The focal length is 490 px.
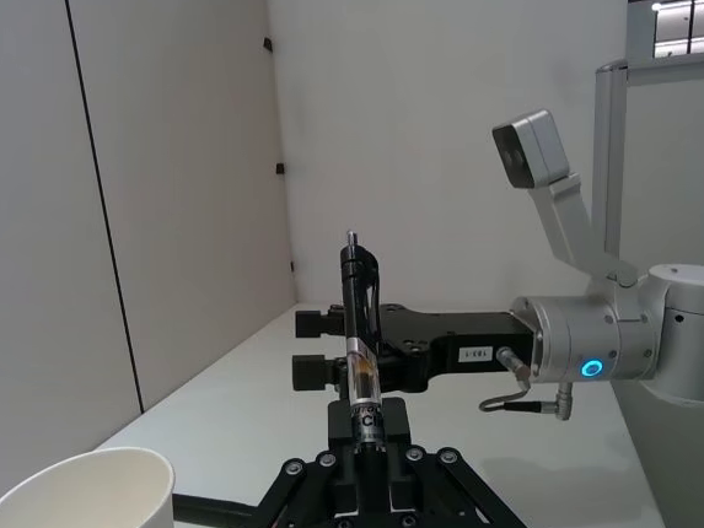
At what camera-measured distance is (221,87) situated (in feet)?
2.23

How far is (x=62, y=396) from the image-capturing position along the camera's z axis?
453 millimetres

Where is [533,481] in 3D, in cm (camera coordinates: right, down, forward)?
(15.4, 18.5, 41.3)

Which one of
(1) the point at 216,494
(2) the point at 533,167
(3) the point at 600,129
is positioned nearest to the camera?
(2) the point at 533,167

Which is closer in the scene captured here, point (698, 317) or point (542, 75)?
point (698, 317)

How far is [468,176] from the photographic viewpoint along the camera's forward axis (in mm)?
780

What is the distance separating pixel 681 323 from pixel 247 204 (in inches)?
23.73

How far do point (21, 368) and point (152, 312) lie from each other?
0.543ft

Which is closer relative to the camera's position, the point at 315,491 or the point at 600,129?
the point at 315,491

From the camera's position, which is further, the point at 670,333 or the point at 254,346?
the point at 254,346

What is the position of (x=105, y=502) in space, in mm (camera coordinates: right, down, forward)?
(-144, 139, 281)

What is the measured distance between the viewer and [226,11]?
0.68 metres

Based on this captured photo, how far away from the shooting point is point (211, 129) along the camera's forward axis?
2.171ft

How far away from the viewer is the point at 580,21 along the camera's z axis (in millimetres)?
680

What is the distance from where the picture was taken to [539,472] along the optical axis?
425mm

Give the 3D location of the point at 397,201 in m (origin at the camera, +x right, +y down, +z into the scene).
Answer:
(0.077, -0.106, 0.825)

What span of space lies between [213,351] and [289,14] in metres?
0.56

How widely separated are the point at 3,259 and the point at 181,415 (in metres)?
0.25

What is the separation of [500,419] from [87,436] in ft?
1.39

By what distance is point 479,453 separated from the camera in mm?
456

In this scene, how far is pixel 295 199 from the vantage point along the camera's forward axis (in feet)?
2.88

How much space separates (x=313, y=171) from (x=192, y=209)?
0.28 metres

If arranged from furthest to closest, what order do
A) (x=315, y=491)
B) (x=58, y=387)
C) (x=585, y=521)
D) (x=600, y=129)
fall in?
(x=600, y=129), (x=58, y=387), (x=585, y=521), (x=315, y=491)
